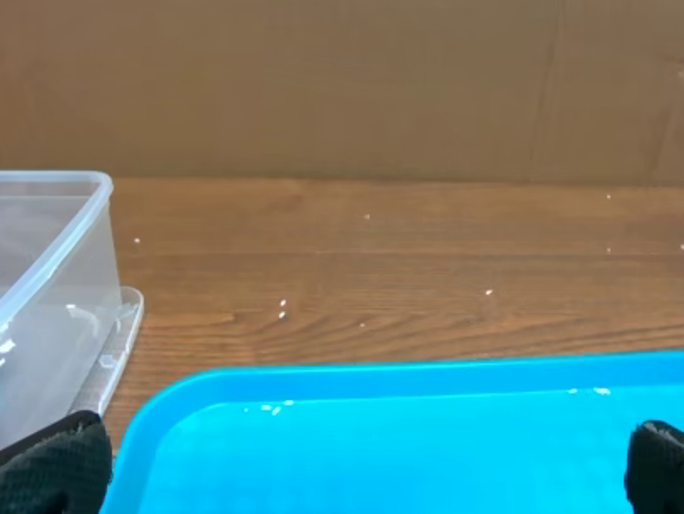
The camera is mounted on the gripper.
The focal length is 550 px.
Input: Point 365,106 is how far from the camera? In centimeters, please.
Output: About 57.9 cm.
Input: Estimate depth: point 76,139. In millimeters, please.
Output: Point 76,139 sits about 618 mm away.
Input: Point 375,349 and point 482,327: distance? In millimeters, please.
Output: It comes to 82 mm.
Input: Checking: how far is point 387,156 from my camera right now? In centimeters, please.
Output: 60.8 cm.
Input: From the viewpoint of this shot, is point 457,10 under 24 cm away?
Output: No.
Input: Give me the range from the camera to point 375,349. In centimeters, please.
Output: Roughly 36.8 cm.
